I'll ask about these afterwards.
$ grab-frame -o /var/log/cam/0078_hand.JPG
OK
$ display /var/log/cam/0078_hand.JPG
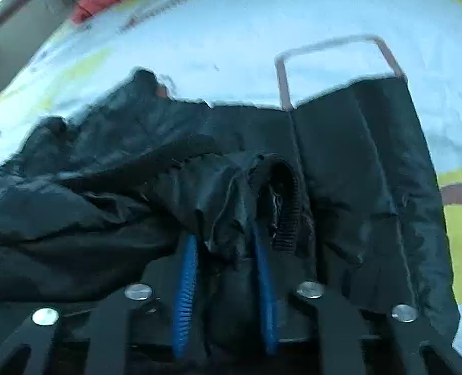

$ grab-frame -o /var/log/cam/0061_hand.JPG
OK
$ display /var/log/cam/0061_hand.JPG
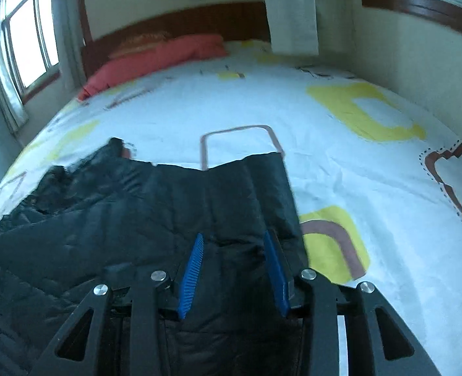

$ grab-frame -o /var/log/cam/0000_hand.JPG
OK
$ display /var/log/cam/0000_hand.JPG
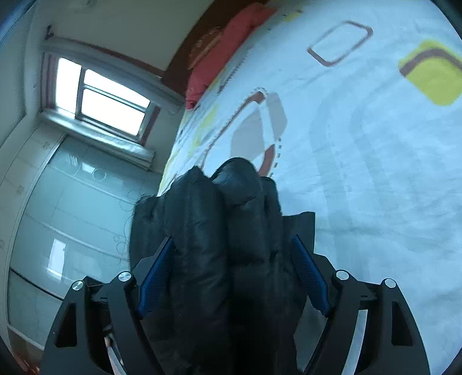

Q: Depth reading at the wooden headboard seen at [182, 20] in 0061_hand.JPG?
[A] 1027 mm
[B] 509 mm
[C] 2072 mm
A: A
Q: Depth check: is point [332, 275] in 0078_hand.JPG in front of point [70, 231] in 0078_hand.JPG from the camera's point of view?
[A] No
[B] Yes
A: B
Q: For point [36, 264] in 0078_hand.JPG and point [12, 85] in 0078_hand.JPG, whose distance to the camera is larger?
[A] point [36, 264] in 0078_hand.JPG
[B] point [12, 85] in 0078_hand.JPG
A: B
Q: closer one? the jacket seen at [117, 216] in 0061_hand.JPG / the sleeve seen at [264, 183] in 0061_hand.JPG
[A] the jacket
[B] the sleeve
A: B
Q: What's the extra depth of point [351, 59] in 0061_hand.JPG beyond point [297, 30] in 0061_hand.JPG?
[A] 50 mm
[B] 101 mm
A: B
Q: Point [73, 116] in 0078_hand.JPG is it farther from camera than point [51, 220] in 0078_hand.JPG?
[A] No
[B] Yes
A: B
